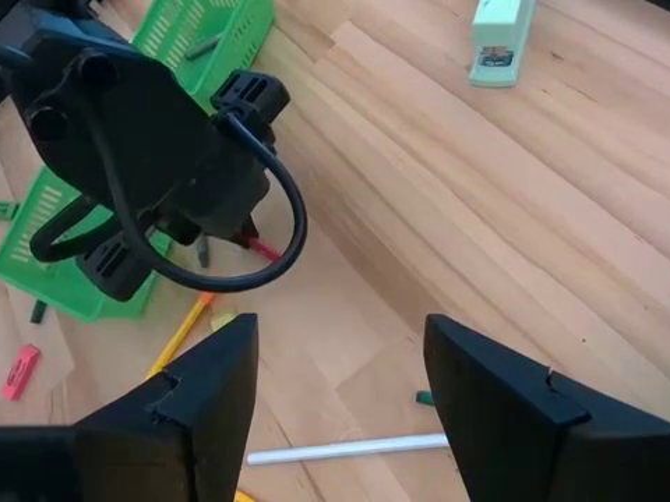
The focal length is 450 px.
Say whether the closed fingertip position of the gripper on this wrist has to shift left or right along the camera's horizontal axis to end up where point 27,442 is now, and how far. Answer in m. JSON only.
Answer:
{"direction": "left", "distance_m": 0.026}

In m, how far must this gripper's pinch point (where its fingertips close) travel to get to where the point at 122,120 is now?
0.13

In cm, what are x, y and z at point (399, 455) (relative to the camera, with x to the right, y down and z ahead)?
(4.0, 12.8, 28.6)

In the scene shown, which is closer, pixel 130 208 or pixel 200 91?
pixel 130 208

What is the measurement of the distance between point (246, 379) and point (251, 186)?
0.18 m

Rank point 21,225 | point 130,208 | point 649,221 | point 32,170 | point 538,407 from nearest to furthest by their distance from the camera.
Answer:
point 538,407
point 130,208
point 649,221
point 21,225
point 32,170

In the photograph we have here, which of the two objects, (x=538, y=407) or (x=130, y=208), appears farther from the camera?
(x=130, y=208)

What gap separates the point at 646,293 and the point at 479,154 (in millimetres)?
136

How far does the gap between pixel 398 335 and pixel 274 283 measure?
10.5 cm

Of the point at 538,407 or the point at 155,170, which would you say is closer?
the point at 538,407

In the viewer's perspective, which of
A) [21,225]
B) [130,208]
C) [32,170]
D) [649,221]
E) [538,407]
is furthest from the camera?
[32,170]

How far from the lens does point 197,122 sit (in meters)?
0.19

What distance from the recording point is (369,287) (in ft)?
1.08

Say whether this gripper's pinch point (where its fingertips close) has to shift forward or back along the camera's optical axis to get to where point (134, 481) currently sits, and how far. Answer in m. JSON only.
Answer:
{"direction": "back", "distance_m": 0.067}

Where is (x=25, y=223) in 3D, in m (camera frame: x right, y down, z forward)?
(-0.289, -0.026, 0.402)

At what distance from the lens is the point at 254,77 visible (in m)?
0.31

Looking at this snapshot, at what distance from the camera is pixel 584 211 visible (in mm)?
300

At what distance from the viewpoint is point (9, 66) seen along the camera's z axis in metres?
0.15

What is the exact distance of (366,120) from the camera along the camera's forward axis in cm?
37.5

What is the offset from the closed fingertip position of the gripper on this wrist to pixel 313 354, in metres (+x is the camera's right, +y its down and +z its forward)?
(-0.019, 0.055, 0.216)

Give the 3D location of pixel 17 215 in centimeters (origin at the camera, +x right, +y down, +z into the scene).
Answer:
(-29.2, -3.3, 39.5)

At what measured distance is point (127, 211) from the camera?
17.9cm

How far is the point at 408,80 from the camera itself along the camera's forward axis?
37.5 centimetres

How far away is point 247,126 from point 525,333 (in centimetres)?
21.0

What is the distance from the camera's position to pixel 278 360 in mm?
332

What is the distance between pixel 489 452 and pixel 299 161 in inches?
12.93

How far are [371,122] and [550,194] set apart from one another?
0.477 feet
